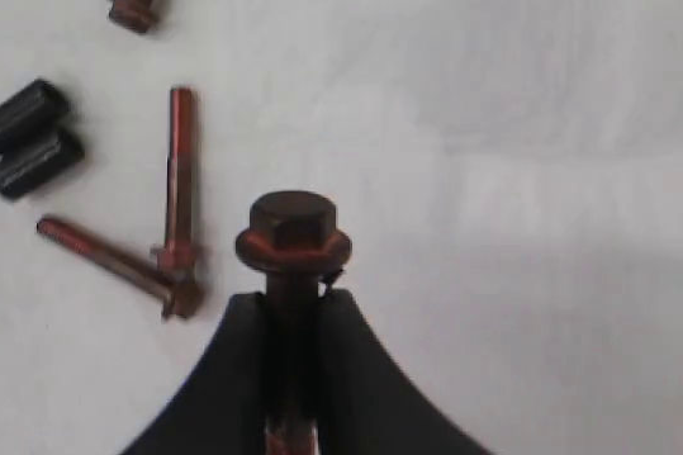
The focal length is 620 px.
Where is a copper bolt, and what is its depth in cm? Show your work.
Location: (178, 255)
Endpoints: (175, 88), (175, 270)
Span in the image = 270 − 88 = 182 px
Actual span ≈ 7.2 cm
Distance = focal length × actual span / span in the image = 620 × 7.2 / 182 = 24.5 cm
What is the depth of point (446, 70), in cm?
24.6
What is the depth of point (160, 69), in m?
0.260
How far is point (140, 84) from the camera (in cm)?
26.1
